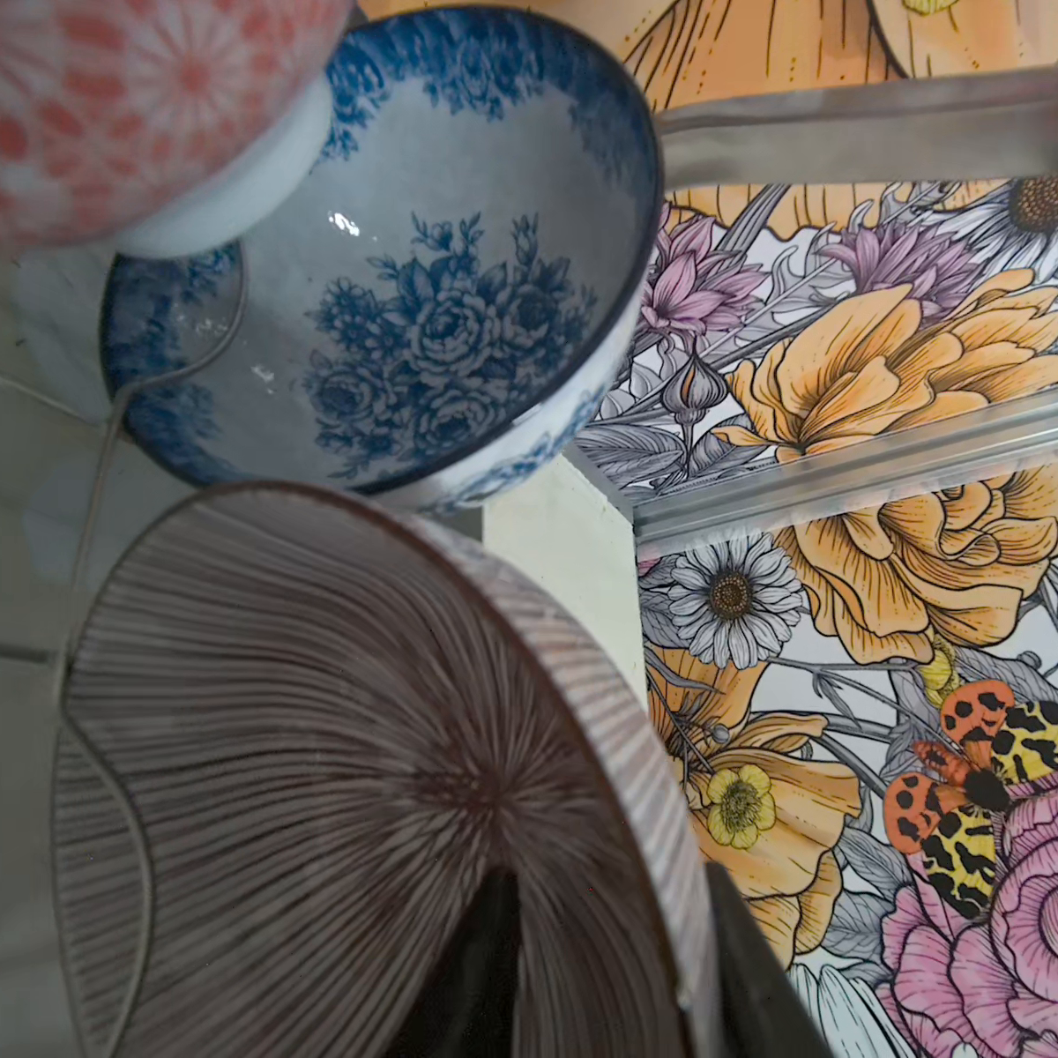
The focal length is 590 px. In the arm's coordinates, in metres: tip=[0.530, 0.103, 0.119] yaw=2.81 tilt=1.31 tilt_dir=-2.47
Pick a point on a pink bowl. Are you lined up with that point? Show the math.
Pink bowl: pixel (3, 108)
Where the gripper would land, going straight down: (388, 900)
Gap right in the picture ≈ -0.093 m
Gap up in the picture ≈ 0.060 m
Picture right, in the arm's axes = (cos(yaw), sin(yaw)) = (cos(2.81), sin(2.81)) = (-0.946, 0.326)
Picture up, in the arm's axes = (-sin(yaw), cos(yaw)) = (-0.326, -0.946)
Move = gap right × picture right + gap up × picture up = -0.093 × (-0.946, 0.326) + 0.060 × (-0.326, -0.946) = (0.068, -0.087) m
New position = tip + move = (0.530, 0.103) + (0.068, -0.087) = (0.598, 0.016) m
Distance to move = √(0.068² + (-0.087)²) = 0.110 m
Lined up (within 0.02 m)? 0.110 ≥ 0.02, so no
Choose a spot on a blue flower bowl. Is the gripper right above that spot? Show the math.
Blue flower bowl: pixel (416, 303)
Where the gripper would land, going straight down: (388, 900)
Gap right in the picture ≈ -0.015 m (as if seen from straight overhead; perspective puts the point's pixel right of the landing spot)
Gap up in the picture ≈ 0.139 m
Picture right, in the arm's axes = (cos(yaw), sin(yaw)) = (cos(2.81), sin(2.81)) = (-0.946, 0.326)
Picture up, in the arm's axes = (-sin(yaw), cos(yaw)) = (-0.326, -0.946)
Move = gap right × picture right + gap up × picture up = -0.015 × (-0.946, 0.326) + 0.139 × (-0.326, -0.946) = (-0.031, -0.136) m
New position = tip + move = (0.530, 0.103) + (-0.031, -0.136) = (0.499, -0.033) m
Distance to move = √((-0.031)² + (-0.136)²) = 0.139 m
Lined up (within 0.02 m)? 0.139 ≥ 0.02, so no
